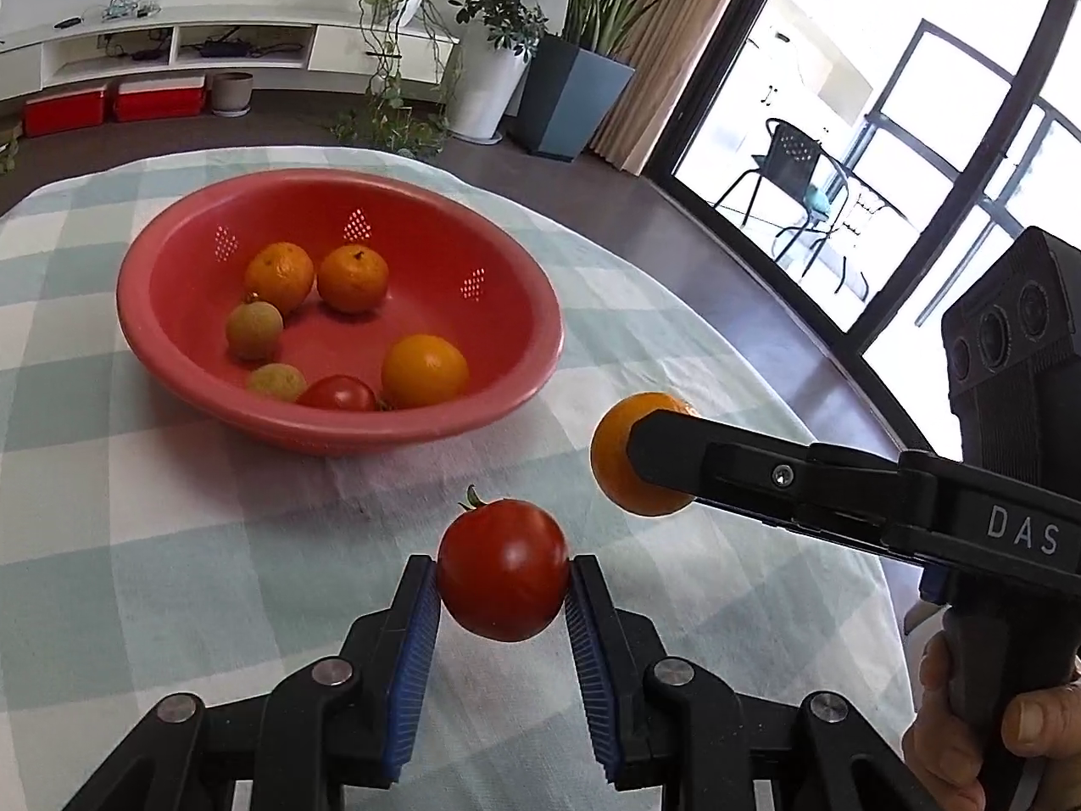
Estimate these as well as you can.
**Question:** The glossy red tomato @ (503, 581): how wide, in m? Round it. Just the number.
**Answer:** 0.03

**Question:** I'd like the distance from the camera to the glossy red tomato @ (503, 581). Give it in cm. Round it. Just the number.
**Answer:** 11

